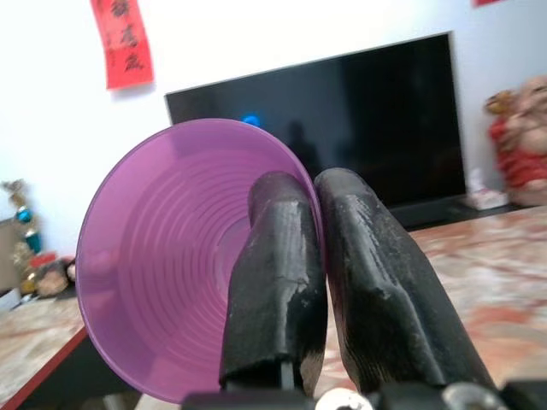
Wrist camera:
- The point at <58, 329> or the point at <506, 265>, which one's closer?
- The point at <506, 265>
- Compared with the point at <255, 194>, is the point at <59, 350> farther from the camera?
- Yes
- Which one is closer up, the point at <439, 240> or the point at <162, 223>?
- The point at <162, 223>
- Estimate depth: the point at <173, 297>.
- 12.7 cm
